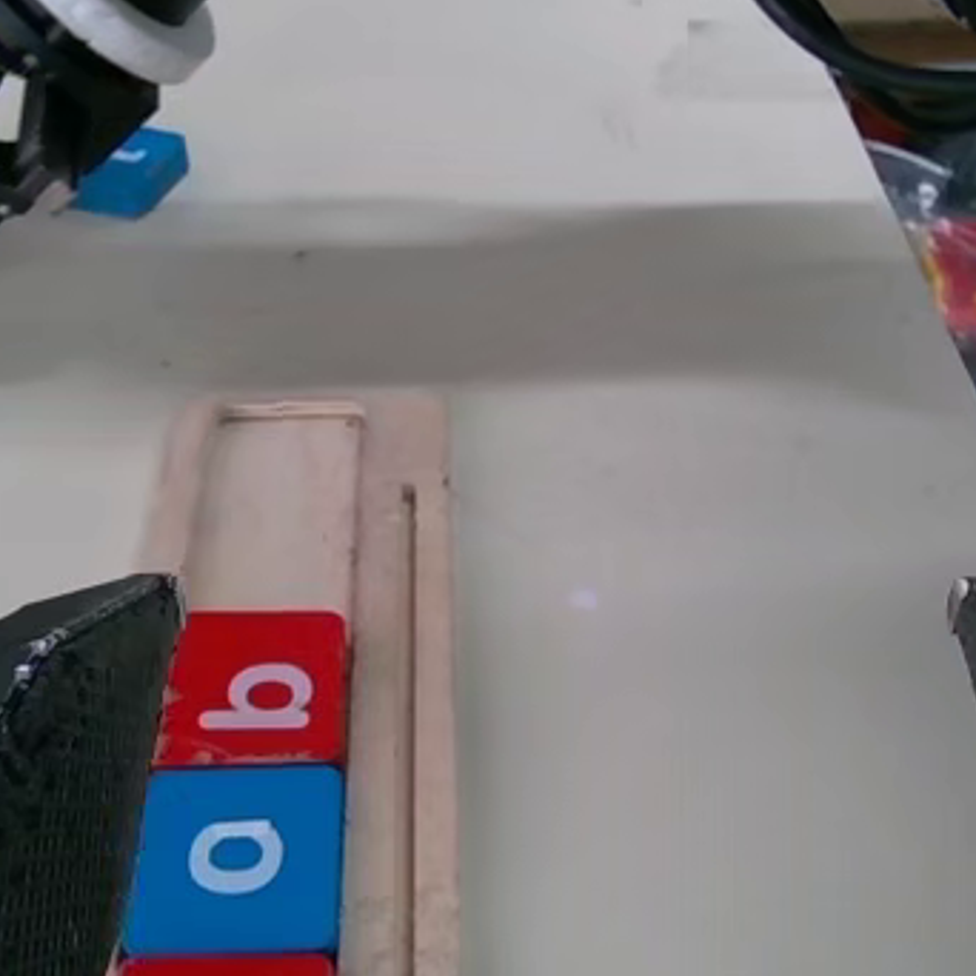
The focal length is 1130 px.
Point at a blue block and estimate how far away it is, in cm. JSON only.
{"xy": [241, 866], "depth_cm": 16.9}
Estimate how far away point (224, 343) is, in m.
0.264
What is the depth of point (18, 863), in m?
0.069
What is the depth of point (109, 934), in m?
0.085
